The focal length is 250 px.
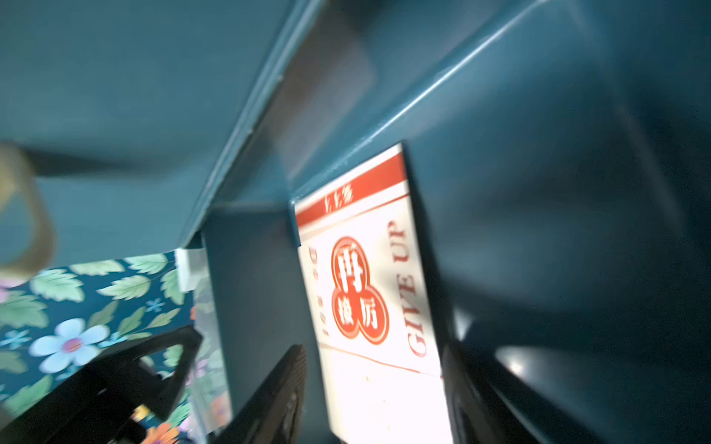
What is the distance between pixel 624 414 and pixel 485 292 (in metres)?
0.043

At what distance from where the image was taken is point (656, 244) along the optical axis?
0.202 ft

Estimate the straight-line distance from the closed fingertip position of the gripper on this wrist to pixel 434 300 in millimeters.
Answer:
35

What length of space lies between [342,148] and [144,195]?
0.079 metres

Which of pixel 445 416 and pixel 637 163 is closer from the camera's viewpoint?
pixel 637 163

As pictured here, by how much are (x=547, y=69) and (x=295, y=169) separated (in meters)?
0.104

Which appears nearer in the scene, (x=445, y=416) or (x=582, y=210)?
(x=582, y=210)

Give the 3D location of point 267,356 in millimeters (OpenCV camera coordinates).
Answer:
(-59, 80, 152)

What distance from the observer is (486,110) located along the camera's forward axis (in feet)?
0.261

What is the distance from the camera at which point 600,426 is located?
71mm

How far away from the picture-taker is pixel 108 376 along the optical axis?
177 mm

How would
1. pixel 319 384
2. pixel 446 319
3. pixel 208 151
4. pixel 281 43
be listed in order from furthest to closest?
pixel 319 384, pixel 446 319, pixel 208 151, pixel 281 43

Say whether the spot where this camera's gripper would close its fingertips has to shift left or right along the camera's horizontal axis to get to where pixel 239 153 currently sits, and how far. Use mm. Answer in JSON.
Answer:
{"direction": "left", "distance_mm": 41}

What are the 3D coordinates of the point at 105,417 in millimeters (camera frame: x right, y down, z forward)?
(-182, 132, 176)

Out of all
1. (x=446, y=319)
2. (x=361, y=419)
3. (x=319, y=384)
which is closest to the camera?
(x=446, y=319)

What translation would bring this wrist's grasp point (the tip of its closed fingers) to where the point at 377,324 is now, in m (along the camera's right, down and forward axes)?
(0.007, -0.001, 0.028)

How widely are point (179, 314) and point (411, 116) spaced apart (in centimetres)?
71.5

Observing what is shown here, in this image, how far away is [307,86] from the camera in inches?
2.62

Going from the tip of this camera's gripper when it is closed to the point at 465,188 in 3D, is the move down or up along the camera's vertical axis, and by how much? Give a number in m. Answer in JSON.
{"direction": "up", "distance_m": 0.060}

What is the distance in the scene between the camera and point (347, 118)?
9.3 centimetres

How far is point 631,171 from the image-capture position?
0.062 metres

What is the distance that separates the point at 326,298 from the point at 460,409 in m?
0.095

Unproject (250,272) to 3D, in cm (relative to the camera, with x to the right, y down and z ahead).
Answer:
(-7.1, 3.2, 15.6)

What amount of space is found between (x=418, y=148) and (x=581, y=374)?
8.3cm

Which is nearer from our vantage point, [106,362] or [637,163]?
[637,163]

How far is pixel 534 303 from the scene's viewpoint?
0.255ft

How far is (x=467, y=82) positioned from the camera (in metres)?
0.080
